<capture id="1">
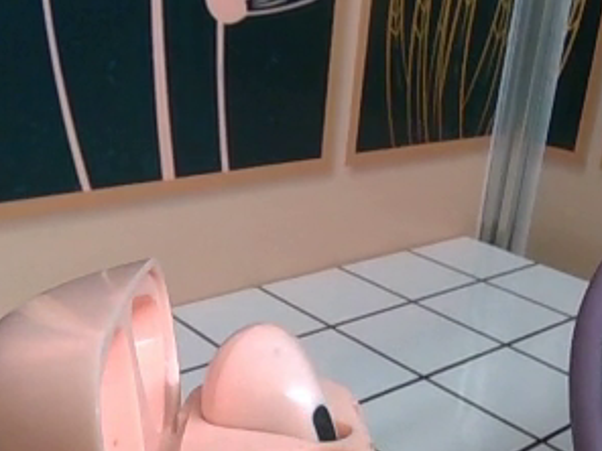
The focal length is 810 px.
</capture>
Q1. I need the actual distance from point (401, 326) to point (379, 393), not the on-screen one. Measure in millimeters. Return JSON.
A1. {"estimate_mm": 122}

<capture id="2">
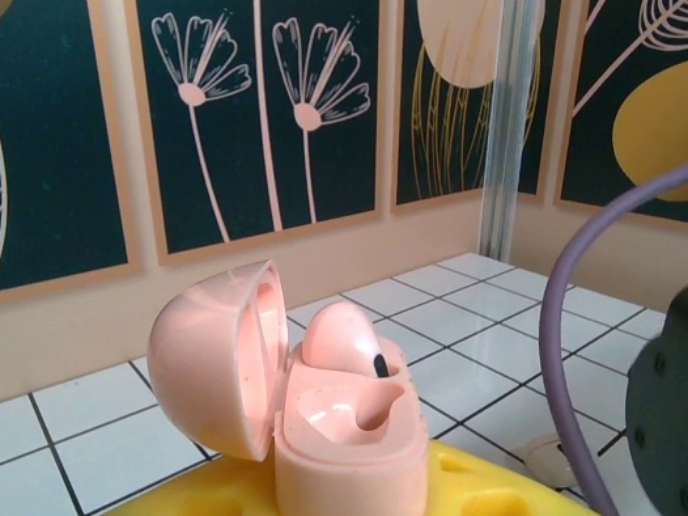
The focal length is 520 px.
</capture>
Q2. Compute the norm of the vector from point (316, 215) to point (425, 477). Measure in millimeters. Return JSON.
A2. {"estimate_mm": 624}

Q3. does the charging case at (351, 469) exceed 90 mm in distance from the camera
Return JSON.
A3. {"estimate": false}

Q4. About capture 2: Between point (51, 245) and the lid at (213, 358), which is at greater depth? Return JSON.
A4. {"estimate": "point (51, 245)"}

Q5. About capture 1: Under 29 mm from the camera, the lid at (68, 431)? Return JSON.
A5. {"estimate": false}

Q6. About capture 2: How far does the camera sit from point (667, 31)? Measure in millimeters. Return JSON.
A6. {"estimate_mm": 689}

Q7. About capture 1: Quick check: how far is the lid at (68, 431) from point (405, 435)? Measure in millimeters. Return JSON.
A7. {"estimate_mm": 478}

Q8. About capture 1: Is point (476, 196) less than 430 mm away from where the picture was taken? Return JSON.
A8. {"estimate": false}

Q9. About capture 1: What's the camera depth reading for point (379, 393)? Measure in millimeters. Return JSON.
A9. {"estimate_mm": 564}

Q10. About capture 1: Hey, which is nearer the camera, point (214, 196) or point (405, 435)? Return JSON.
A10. {"estimate": "point (405, 435)"}

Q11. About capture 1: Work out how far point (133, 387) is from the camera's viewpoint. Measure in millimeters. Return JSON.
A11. {"estimate_mm": 77}

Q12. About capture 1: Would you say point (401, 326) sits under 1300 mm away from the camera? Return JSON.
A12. {"estimate": true}

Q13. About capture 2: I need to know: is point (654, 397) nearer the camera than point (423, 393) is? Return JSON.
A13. {"estimate": true}

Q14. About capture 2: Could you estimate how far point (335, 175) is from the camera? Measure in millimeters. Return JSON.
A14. {"estimate_mm": 689}

